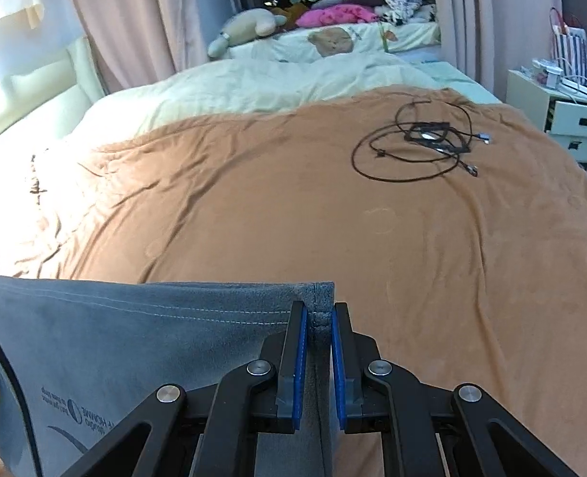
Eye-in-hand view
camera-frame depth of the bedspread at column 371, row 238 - 43 cm.
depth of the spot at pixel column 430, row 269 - 36 cm.
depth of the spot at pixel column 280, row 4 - 151 cm.
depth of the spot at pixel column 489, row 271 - 33 cm.
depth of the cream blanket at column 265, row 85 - 93 cm.
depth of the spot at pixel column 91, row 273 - 55 cm.
